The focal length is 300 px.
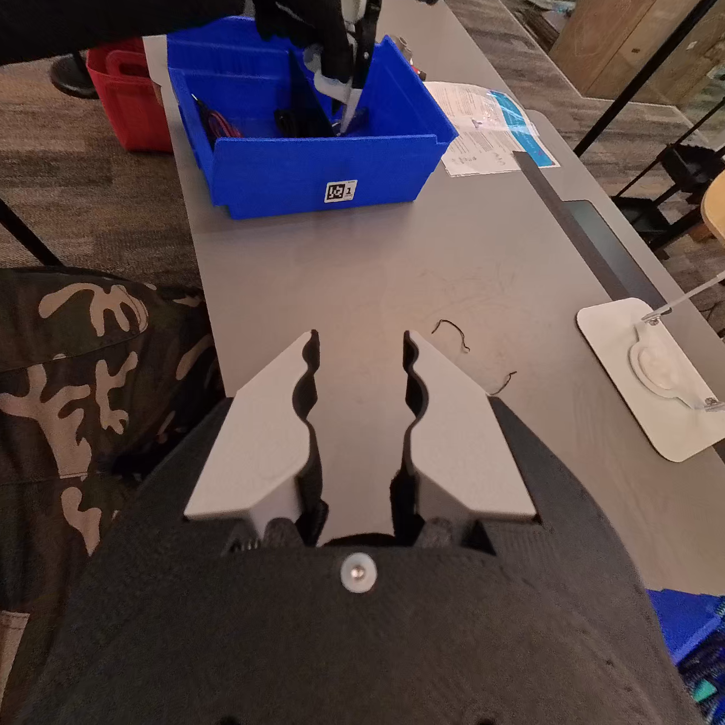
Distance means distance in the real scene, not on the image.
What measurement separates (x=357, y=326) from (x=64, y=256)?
1.229m

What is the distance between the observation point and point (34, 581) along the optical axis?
23.1 centimetres

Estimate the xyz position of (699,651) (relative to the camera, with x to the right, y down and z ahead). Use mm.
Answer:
(242, 207, 218)

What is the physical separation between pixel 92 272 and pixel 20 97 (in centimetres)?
162.2

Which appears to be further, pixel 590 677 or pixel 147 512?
pixel 147 512

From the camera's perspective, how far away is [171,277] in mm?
1078

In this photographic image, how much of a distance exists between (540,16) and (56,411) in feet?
14.354

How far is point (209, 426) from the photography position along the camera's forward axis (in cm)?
8.2

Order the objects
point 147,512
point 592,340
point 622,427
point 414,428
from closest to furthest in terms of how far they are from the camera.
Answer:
point 147,512 < point 414,428 < point 622,427 < point 592,340

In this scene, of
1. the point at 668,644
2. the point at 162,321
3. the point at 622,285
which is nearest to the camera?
the point at 668,644

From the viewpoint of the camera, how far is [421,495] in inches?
2.81

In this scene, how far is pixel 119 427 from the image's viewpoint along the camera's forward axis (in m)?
0.304

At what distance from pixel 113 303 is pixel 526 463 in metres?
0.411

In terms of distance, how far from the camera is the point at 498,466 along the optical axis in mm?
72

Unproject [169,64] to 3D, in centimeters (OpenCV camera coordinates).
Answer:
(-23.1, -35.8, 36.4)

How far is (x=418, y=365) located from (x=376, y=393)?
0.221 meters

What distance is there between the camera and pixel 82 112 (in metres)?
1.255

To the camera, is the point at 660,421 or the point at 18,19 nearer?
the point at 18,19

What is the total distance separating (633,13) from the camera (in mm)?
2128

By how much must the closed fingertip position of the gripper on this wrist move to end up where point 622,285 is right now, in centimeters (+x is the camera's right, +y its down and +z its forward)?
(42.9, -11.3, 35.0)

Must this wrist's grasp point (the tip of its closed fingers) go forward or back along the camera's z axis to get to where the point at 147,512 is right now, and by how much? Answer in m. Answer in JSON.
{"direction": "back", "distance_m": 0.091}

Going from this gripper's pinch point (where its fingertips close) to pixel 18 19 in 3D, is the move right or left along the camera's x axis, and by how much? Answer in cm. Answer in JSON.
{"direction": "left", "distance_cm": 24.8}

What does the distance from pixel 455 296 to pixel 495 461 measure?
1.192 ft

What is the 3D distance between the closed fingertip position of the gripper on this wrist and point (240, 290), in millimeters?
235

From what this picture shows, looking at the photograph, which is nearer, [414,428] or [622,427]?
[414,428]

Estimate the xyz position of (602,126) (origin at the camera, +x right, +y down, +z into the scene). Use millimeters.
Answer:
(1142, -1126, 1450)

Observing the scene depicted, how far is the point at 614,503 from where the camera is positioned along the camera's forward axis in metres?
0.340
